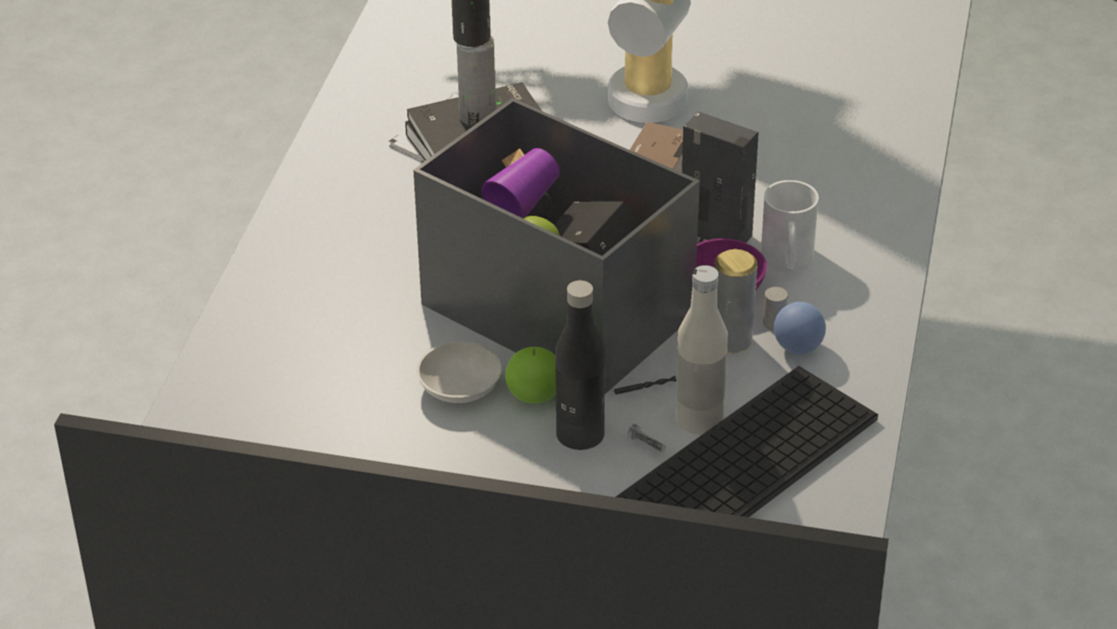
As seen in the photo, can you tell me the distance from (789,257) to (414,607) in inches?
28.30

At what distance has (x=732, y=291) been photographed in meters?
2.893

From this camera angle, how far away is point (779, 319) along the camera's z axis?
2.932 meters

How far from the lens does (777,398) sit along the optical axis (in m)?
2.871

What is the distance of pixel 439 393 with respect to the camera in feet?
9.389

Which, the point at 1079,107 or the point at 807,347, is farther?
the point at 1079,107

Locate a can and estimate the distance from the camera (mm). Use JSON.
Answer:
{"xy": [476, 82], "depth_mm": 3209}

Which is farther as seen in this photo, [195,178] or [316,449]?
[195,178]

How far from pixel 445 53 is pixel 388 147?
254 mm

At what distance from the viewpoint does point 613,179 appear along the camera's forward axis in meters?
2.972

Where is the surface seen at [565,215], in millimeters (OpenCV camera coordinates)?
(9, -127, 2955)

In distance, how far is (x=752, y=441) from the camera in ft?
9.223

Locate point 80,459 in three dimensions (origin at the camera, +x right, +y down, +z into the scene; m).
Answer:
(-0.548, 0.166, 2.644)

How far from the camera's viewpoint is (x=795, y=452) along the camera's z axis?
9.171ft

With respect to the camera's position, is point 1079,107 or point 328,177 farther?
point 1079,107

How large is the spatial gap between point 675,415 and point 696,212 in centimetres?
25.9

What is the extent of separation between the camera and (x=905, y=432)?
162.41 inches

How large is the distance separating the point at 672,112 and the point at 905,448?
3.339 ft

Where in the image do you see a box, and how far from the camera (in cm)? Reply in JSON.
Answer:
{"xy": [722, 175], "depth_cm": 305.9}
